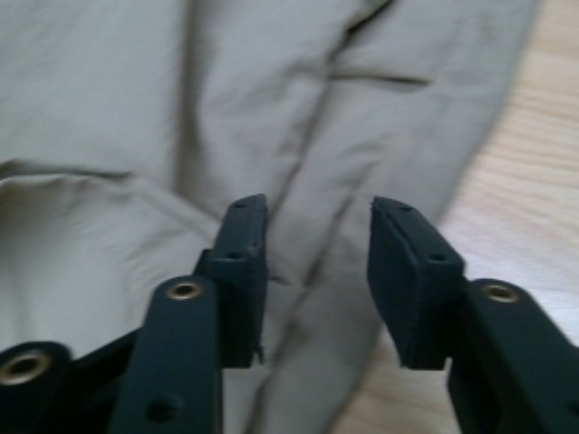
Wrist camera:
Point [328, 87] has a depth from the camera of 16.0 cm.
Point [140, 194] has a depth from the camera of 13.9 cm.
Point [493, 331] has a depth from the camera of 6.0 cm.
